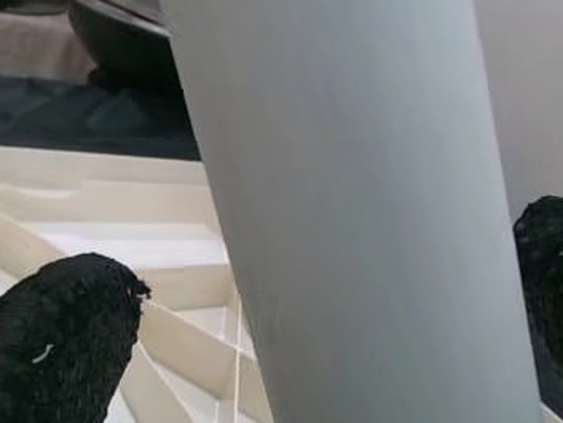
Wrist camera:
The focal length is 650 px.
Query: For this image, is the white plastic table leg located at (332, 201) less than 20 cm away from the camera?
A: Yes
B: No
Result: A
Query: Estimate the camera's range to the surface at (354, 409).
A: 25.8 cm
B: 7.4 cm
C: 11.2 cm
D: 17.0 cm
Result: B
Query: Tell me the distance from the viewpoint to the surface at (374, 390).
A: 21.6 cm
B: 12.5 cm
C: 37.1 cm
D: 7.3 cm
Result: D
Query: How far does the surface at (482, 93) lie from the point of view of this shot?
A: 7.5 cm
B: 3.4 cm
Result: A
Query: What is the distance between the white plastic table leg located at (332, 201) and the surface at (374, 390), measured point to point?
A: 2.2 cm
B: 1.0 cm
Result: A
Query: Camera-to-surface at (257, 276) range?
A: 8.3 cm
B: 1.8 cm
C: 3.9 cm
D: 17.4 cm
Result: A
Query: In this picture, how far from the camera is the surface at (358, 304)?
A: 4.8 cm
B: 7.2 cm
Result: B
